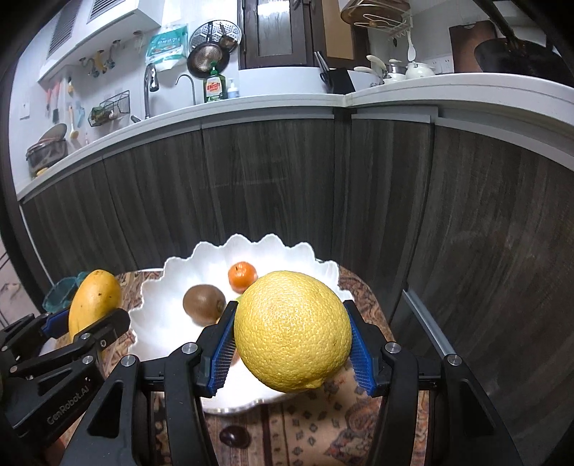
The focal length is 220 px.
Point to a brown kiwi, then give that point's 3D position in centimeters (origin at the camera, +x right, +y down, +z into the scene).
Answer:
(203, 303), at (-11.3, 7.3, 26.6)

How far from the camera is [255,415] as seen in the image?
183 millimetres

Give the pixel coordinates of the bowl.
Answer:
(161,323)

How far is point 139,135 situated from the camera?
1.683 feet

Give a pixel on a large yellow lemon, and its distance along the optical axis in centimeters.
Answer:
(292, 329), 7.7 centimeters

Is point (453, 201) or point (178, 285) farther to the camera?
point (178, 285)

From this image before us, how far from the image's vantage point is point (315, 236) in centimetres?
78.4

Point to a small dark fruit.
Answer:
[233,436]

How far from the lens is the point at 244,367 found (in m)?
0.23

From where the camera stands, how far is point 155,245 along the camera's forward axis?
2.376 feet

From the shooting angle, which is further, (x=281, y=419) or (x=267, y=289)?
(x=281, y=419)

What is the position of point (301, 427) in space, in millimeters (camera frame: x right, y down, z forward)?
(11, 183, 169)

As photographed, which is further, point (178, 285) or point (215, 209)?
point (215, 209)

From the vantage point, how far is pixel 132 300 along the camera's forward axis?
0.33 m

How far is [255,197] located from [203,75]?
0.79 m

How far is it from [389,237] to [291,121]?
1.385 ft

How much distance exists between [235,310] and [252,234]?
659mm

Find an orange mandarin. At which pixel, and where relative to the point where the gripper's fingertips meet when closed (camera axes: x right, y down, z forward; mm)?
[243, 275], offset (-72, 7, 197)

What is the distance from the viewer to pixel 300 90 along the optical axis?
94.4cm

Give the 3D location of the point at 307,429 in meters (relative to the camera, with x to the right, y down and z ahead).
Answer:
(0.018, 0.184, 0.166)

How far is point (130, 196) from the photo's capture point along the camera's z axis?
61.4 centimetres

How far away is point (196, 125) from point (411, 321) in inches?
29.54
